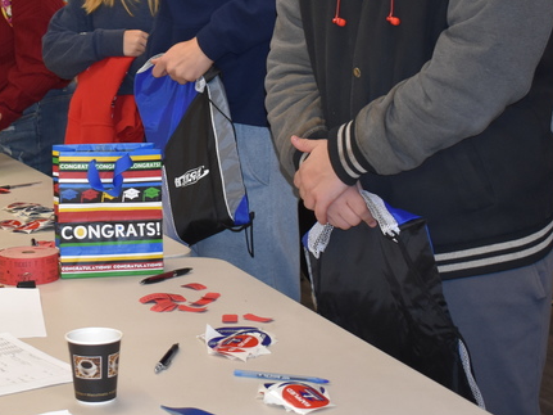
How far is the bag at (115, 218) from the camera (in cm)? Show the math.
Edges: (108, 144), (108, 276)
Physical size ≈ 25.7 cm
Apparent size = 276 − 144 = 132 px
Focal length ≈ 1350 px
Depth = focal length × physical size / apparent size = 1350 × 25.7 / 132 = 262.8 cm
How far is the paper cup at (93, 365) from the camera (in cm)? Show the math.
Edges: (93, 327), (93, 405)
Physical size ≈ 10.8 cm
Apparent size = 405 − 327 = 78 px
Depth = focal length × physical size / apparent size = 1350 × 10.8 / 78 = 186.9 cm
